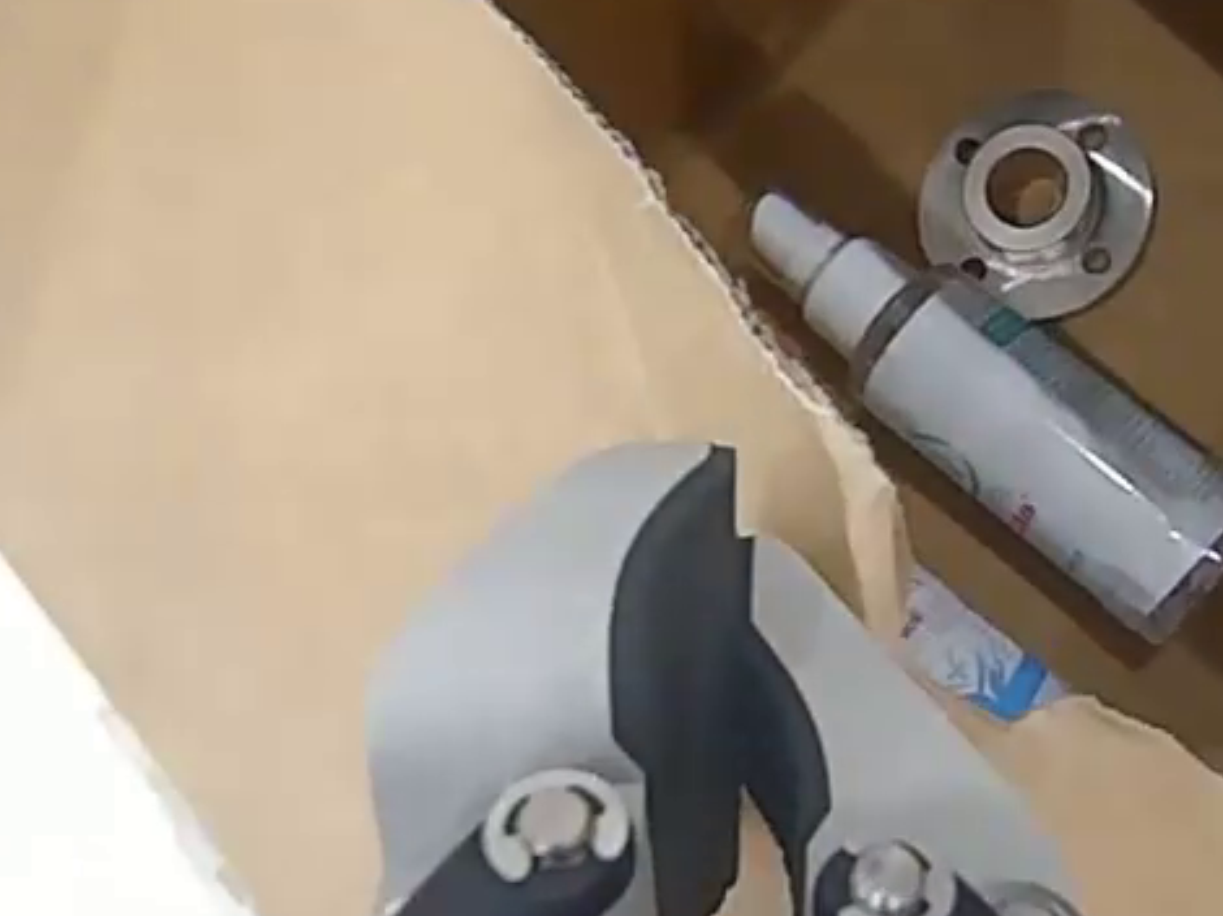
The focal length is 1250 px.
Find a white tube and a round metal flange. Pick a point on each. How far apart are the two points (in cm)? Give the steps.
White tube: pixel (1003, 404), depth ≈ 27.1 cm
Round metal flange: pixel (1042, 199), depth ≈ 30.2 cm
Gap in the image plane ≈ 5.6 cm
Depth gap = 30.2 - 27.1 = 3.1 cm
Total distance = √(gap in the image plane² + depth gap²) = √(5.6² + 3.1²) = 6.4 cm
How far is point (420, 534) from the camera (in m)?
0.151
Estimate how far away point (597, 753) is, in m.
0.098
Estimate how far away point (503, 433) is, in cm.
14.4
